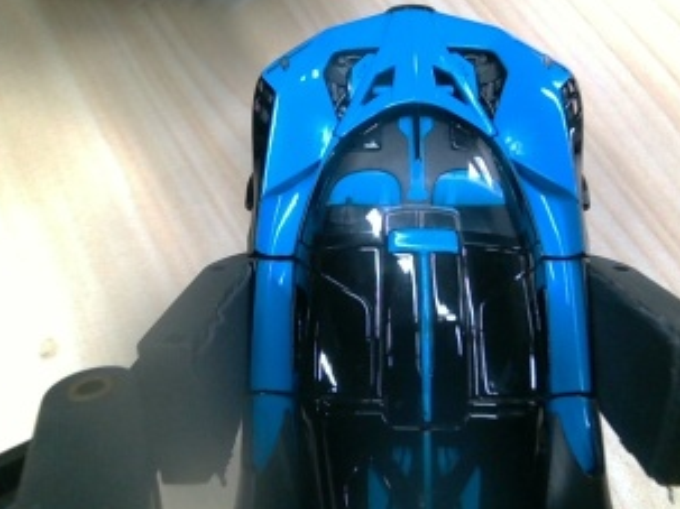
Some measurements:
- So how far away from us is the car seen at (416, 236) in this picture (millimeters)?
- Roughly 76 mm from the viewpoint.
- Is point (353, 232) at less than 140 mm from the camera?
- Yes.
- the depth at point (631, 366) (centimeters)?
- I'd estimate 6.9 cm.
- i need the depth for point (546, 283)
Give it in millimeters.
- The camera is 77 mm from point (546, 283).
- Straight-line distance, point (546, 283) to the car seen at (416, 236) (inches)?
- Looks like 0.9 in.
